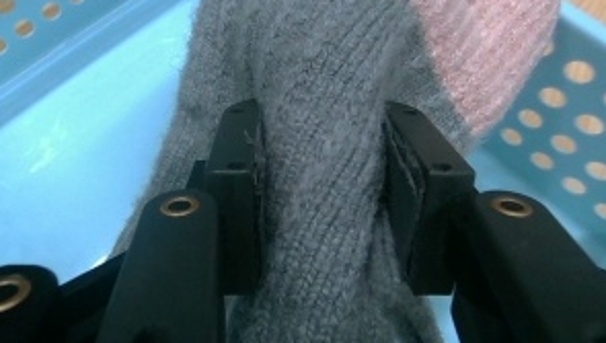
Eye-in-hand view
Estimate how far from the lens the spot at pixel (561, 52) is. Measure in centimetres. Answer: 14.7
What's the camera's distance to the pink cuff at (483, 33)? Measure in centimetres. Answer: 10.1
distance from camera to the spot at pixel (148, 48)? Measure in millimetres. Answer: 230
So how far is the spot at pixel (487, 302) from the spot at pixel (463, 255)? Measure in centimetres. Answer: 0.9
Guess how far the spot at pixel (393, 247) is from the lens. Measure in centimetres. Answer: 9.0
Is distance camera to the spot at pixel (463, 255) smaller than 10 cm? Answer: Yes.
